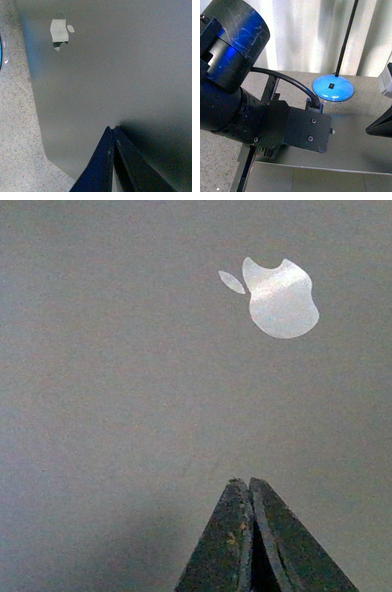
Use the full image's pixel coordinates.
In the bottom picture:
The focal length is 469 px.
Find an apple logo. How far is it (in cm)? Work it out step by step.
Location: (280, 299)
Endpoints: (249, 258), (306, 331)
Apparent span = sqrt((306 - 249)**2 + (331 - 258)**2) = 93 px
True span ~ 4.1 cm
Distance from the camera = focal length * true span / apparent span = 469 * 4.1 / 93 = 20.7 cm
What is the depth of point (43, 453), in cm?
15.4
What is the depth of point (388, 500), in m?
0.182
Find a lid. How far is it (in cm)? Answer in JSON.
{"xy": [115, 396], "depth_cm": 16.9}
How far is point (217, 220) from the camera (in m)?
0.211
